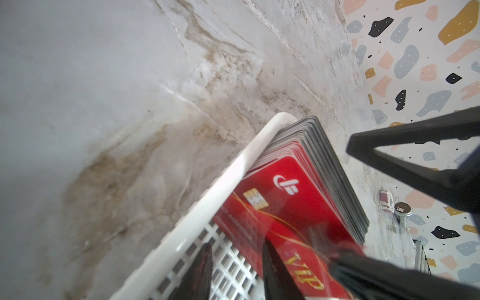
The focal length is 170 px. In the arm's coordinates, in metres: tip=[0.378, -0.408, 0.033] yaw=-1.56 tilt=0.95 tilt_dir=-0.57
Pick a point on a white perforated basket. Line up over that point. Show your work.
White perforated basket: pixel (221, 182)
Going straight down, the gripper lands at: (226, 247)
Offset right in the picture ≈ -0.027 m
Offset up in the picture ≈ 0.031 m
Picture right, in the arm's axes = (cos(yaw), sin(yaw)) = (cos(-1.56), sin(-1.56)) = (0.011, -1.000)
Picture up, in the arm's axes = (-sin(yaw), cos(yaw)) = (1.000, 0.011)
Move = offset right * picture right + offset up * picture up = -0.027 * (0.011, -1.000) + 0.031 * (1.000, 0.011) = (0.031, 0.027) m
Goal = tip + move = (0.378, -0.408) + (0.031, 0.027) = (0.409, -0.381) m
Length of the move = sqrt(0.031^2 + 0.027^2) = 0.041 m
Already lined up (within 0.02 m)? 0.041 >= 0.02, so no
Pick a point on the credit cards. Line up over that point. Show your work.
Credit cards: pixel (290, 197)
Going straight down, the gripper lands at: (226, 247)
Offset right in the picture ≈ 0.007 m
Offset up in the picture ≈ 0.027 m
Picture right, in the arm's axes = (cos(yaw), sin(yaw)) = (cos(-1.56), sin(-1.56)) = (0.011, -1.000)
Picture up, in the arm's axes = (-sin(yaw), cos(yaw)) = (1.000, 0.011)
Move = offset right * picture right + offset up * picture up = 0.007 * (0.011, -1.000) + 0.027 * (1.000, 0.011) = (0.027, -0.007) m
Goal = tip + move = (0.378, -0.408) + (0.027, -0.007) = (0.405, -0.415) m
Length of the move = sqrt(0.027^2 + (-0.007)^2) = 0.028 m
Already lined up (within 0.02 m)? 0.028 >= 0.02, so no
